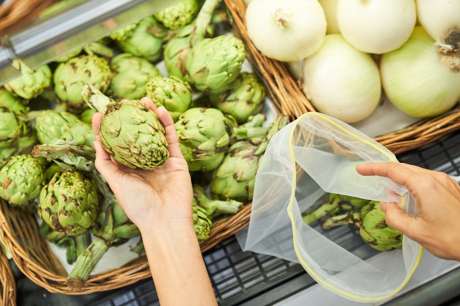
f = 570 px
Give the depth of the artichoke located at column 242, row 166 relative to the camera. In m, please. 0.715
Along the viewing direction, how far away is the artichoke in hand located at column 129, row 131? In m, please. 0.594
does the white onion located at column 342, row 81 exceed 0.3 m in distance from the camera
True or false? true
Depth of the reusable mesh bag located at column 305, row 185 minus depth of the surface at column 108, row 4? In m, please. 0.240
Depth estimate for the surface at column 84, row 73, please. In m, please. 0.721
So how far away from us is the surface at column 351, row 150 in this picture? In m, please. 0.673
Estimate the distance between the camera and the surface at column 217, row 69. In m, please. 0.713
I need the actual distance from the artichoke in hand located at column 129, row 131 to the reusable mesh bag located at column 305, row 185, not the on-screen one. In m, please. 0.240
